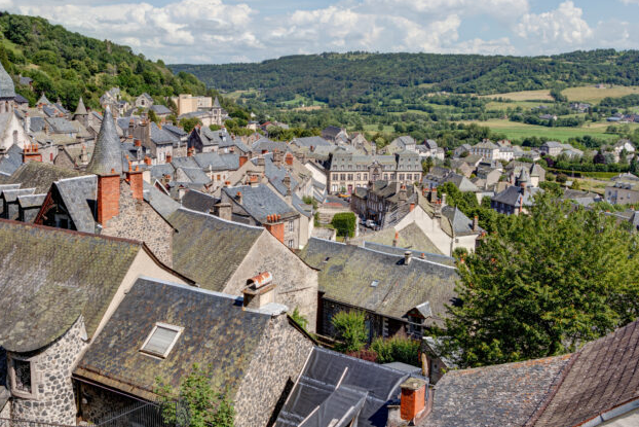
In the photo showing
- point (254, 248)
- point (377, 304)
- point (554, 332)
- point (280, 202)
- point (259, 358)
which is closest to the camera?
point (259, 358)

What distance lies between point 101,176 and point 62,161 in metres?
29.1

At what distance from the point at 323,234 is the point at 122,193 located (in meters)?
44.7

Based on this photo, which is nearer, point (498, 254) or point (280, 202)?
point (498, 254)

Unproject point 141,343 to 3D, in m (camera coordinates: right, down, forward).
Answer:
(-4.96, 3.60, 15.75)

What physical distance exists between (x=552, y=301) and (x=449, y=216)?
5265 cm

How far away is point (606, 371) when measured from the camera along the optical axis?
11616 millimetres

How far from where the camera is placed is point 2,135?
52.0 meters

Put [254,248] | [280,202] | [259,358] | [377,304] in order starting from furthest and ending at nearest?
[280,202], [377,304], [254,248], [259,358]

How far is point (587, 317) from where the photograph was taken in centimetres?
2050

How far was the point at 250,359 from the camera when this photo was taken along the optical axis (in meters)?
14.8

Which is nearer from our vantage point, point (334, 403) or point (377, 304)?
point (334, 403)

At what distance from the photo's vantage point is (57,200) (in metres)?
23.0

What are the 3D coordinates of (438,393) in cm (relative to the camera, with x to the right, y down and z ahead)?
(262, 405, 1364)

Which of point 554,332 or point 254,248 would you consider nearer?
point 554,332

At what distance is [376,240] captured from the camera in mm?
51069

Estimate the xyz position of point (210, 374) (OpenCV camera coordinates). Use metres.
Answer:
(-2.81, 4.08, 14.69)

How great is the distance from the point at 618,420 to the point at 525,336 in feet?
39.4

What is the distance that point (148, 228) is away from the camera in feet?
80.5

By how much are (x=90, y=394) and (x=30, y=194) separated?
42.9ft

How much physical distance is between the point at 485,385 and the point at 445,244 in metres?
45.5

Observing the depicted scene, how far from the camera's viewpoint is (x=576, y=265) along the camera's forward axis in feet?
71.0

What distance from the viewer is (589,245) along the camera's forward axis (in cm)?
2187
